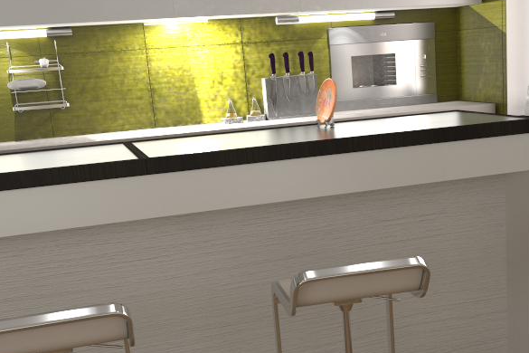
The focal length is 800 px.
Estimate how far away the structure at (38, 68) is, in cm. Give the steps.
Opposite edges: (54, 39), (54, 108)
Physical size ≈ 34.9 cm
Size in the image = 108 - 39 = 69 px
Depth = focal length · physical size / size in the image = 800 · 34.9 / 69 = 404.6 cm
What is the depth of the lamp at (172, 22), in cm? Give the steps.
Opposite edges: (143, 23), (209, 21)
Physical size ≈ 35.0 cm
Size in the image = √((209 - 143)² + (23 - 21)²) = 66 px
Depth = focal length · physical size / size in the image = 800 · 35.0 / 66 = 424.2 cm
